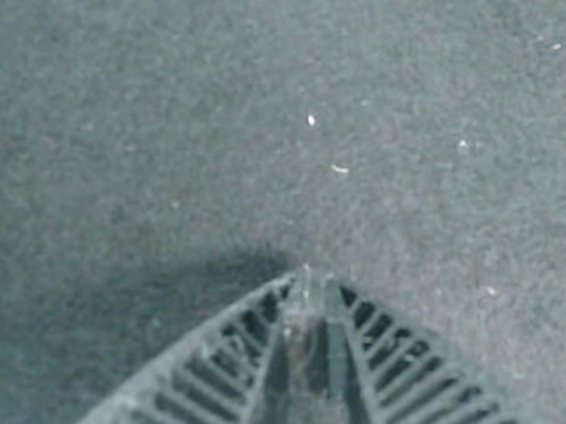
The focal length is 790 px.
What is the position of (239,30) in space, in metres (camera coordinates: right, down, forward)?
(-0.009, -0.036, 0.160)

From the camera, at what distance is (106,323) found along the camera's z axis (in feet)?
0.499

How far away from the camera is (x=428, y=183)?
0.511 feet

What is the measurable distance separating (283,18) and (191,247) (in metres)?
0.049

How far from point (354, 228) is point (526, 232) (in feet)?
0.114

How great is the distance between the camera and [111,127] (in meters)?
0.157

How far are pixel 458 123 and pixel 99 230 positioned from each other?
0.239 feet

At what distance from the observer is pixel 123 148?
156mm

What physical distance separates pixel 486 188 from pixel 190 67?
0.209ft

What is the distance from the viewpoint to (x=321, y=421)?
14.2 centimetres

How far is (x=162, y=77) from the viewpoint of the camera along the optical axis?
0.519 ft

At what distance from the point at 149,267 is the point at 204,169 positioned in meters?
0.021

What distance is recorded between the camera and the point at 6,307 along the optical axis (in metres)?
0.153

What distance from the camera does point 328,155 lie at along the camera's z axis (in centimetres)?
15.6

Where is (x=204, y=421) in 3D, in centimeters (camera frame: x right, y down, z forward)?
(-0.9, 2.5, 10.0)

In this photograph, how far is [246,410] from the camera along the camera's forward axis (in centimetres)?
10.3

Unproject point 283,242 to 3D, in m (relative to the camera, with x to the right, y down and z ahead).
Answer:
(0.000, 0.006, 0.154)

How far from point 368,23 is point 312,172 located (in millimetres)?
33
